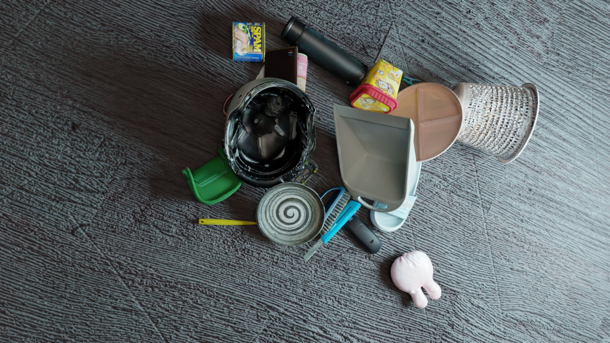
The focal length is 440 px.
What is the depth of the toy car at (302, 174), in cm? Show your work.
Opposite edges: (313, 160), (295, 182)
True size across the view ~ 7.5 cm
Size in pixels = sqrt((313 - 295)**2 + (182 - 160)**2) = 28 px
Depth = focal length * true size / size in pixels = 440 * 7.5 / 28 = 117.9 cm
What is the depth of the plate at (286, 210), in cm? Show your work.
Opposite edges: (256, 214), (324, 214)
True size across the view ~ 17.7 cm
Size in pixels = 324 - 256 = 68 px
Depth = focal length * true size / size in pixels = 440 * 17.7 / 68 = 114.5 cm
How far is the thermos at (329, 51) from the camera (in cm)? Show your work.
Opposite edges: (284, 27), (362, 79)
True size across the view ~ 25.3 cm
Size in pixels = sqrt((362 - 284)**2 + (79 - 27)**2) = 94 px
Depth = focal length * true size / size in pixels = 440 * 25.3 / 94 = 118.4 cm
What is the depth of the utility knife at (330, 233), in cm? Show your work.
Opposite edges: (356, 201), (305, 261)
True size across the view ~ 21.4 cm
Size in pixels = sqrt((356 - 305)**2 + (261 - 201)**2) = 79 px
Depth = focal length * true size / size in pixels = 440 * 21.4 / 79 = 119.2 cm
